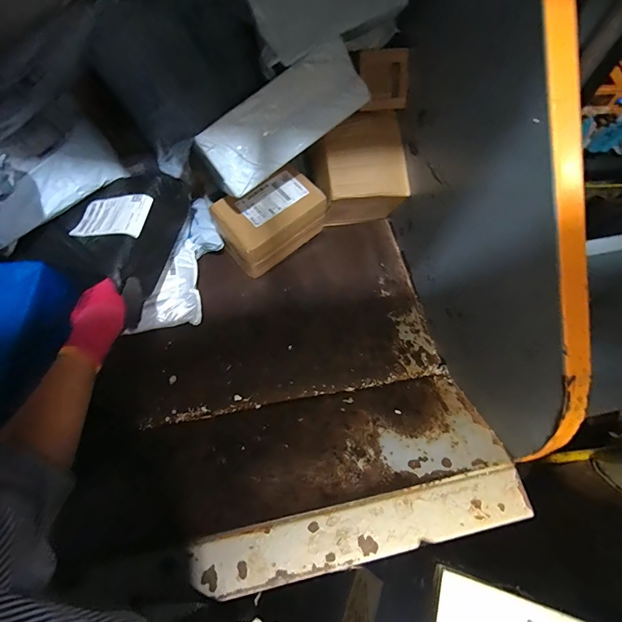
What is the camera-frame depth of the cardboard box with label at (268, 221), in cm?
71.0
